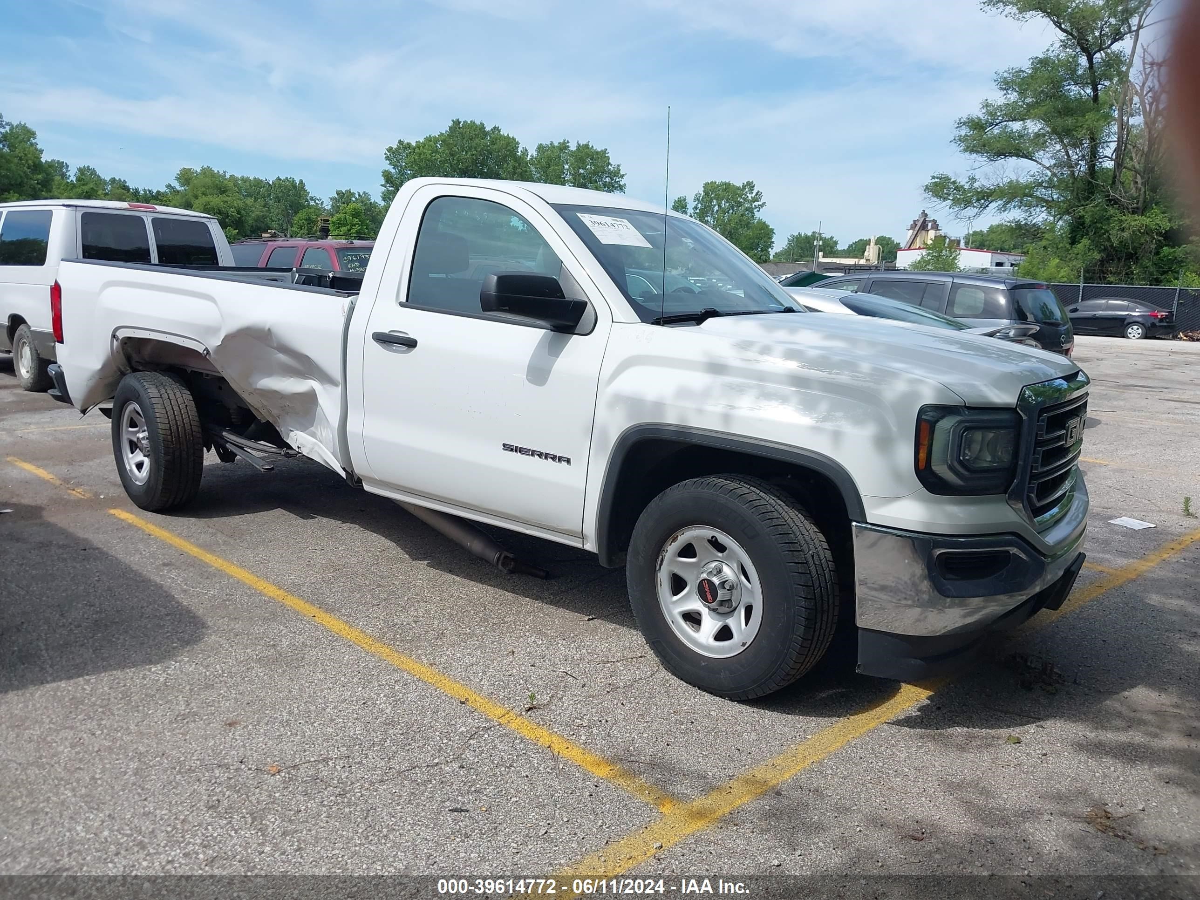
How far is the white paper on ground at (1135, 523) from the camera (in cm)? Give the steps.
Edge pixels: (1109, 521), (1155, 525)
Actual size ~ 32.8 cm
Size in pixels = sqrt((1155 - 1109)**2 + (525 - 521)**2) = 46 px
Focal length ~ 980 px
Distance = focal length * actual size / size in pixels = 980 * 32.8 / 46 = 698.8 cm
